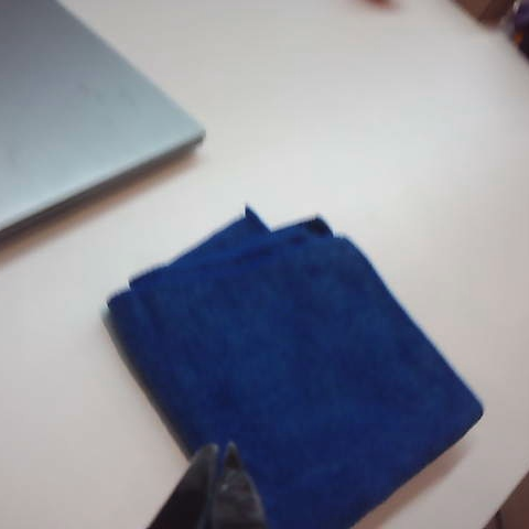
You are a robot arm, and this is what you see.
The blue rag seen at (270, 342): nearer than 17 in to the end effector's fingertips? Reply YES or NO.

YES

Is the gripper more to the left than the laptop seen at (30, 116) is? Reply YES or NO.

NO

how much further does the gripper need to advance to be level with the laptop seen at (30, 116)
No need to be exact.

24 cm

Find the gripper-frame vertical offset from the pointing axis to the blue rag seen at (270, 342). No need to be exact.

down: 9 cm

